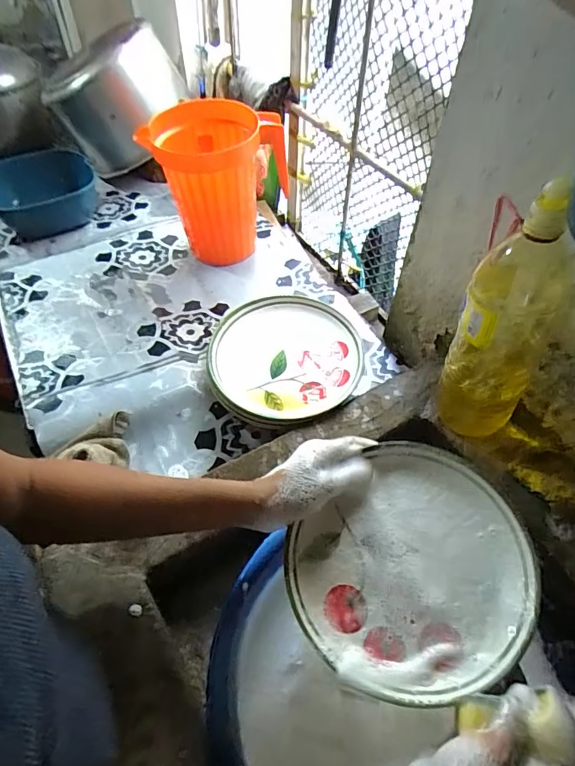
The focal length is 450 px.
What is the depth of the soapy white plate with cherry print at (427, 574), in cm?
40.2
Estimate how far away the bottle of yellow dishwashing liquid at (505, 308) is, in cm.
46.6
